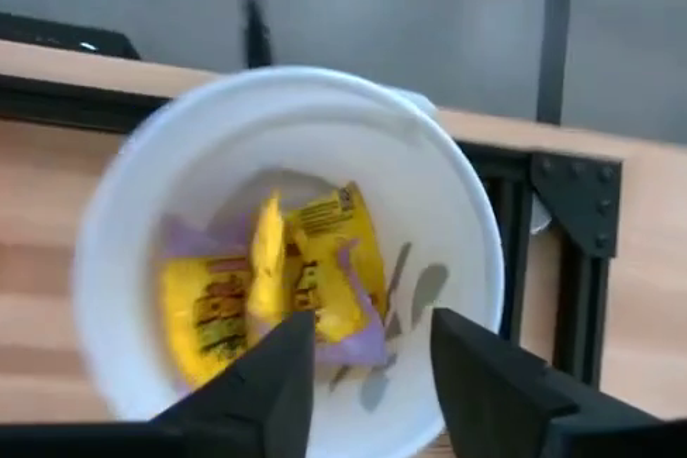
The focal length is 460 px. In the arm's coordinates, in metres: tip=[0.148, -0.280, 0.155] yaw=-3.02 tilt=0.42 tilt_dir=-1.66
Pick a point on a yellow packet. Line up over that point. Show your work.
Yellow packet: pixel (206, 283)
Where the gripper would land: (338, 302)
Offset right in the image ≈ -0.056 m
Offset up in the image ≈ 0.009 m
Image right, in the arm's axes = (cos(yaw), sin(yaw)) = (cos(-3.02), sin(-3.02)) = (-0.993, -0.121)
Image up, in the arm's axes = (-sin(yaw), cos(yaw)) = (0.121, -0.993)
Move = offset right × image right + offset up × image up = -0.056 × (-0.993, -0.121) + 0.009 × (0.121, -0.993) = (0.057, -0.002) m
New position = tip + move = (0.148, -0.280) + (0.057, -0.002) = (0.205, -0.282) m
Length of the move = √(0.057² + (-0.002)²) = 0.057 m
Already lined up (within 0.02 m)? 0.057 ≥ 0.02, so no
